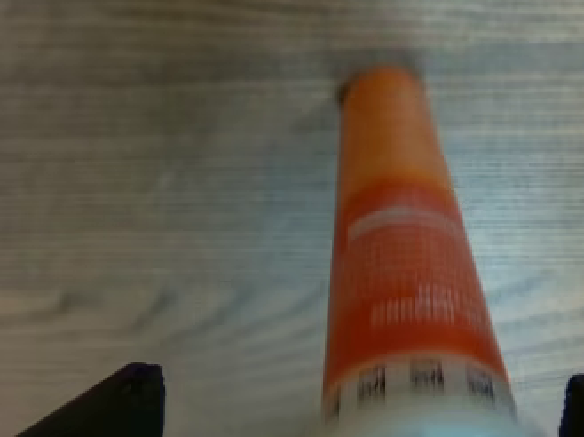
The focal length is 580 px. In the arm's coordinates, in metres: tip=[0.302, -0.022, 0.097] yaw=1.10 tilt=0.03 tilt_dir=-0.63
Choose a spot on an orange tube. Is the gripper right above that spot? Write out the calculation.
Orange tube: pixel (407, 320)
Spot straight below the gripper: (361, 134)
Gap right in the picture ≈ 0.008 m
Gap up in the picture ≈ 0.017 m (measured parallel to the ground, though from here the point appears below the landing spot)
Picture right, in the arm's axes = (cos(yaw), sin(yaw)) = (cos(1.10), sin(1.10)) = (0.454, 0.891)
Picture up, in the arm's axes = (-sin(yaw), cos(yaw)) = (-0.891, 0.454)
Move = gap right · picture right + gap up · picture up = 0.008 · (0.454, 0.891) + 0.017 · (-0.891, 0.454) = (-0.012, 0.015) m
New position = tip + move = (0.302, -0.022) + (-0.012, 0.015) = (0.290, -0.007) m
Distance to move = √((-0.012)² + 0.015²) = 0.019 m
Lined up (within 0.02 m)? 0.019 < 0.02, so yes
